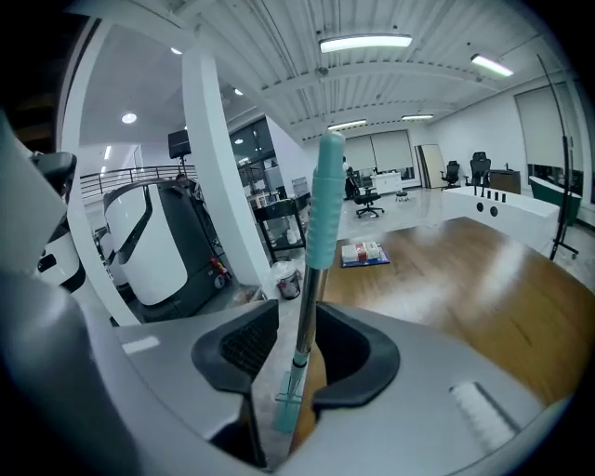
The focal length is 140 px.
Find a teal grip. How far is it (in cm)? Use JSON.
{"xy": [321, 248], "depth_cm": 10.4}
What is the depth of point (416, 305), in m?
0.176
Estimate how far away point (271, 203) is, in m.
1.509
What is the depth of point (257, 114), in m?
5.083
